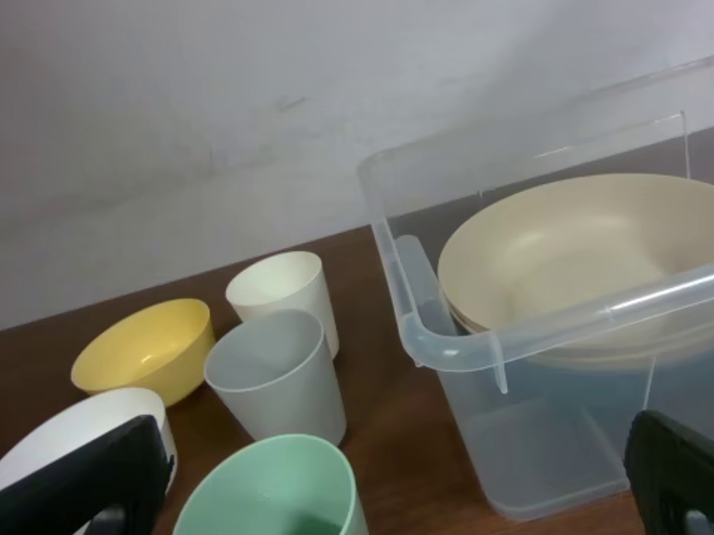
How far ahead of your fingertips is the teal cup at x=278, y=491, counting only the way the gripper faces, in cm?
9.1 centimeters
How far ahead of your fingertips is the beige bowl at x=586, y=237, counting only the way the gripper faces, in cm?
29.6 centimeters
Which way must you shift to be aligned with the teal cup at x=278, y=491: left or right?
left
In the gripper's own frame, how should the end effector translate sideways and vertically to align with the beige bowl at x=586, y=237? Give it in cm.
right: 15.1 centimeters, down: 7.8 centimeters
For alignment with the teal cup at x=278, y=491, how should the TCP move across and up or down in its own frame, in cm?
left: 5.9 centimeters, down: 12.7 centimeters
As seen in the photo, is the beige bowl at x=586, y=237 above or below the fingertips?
above
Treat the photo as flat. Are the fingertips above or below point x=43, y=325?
below
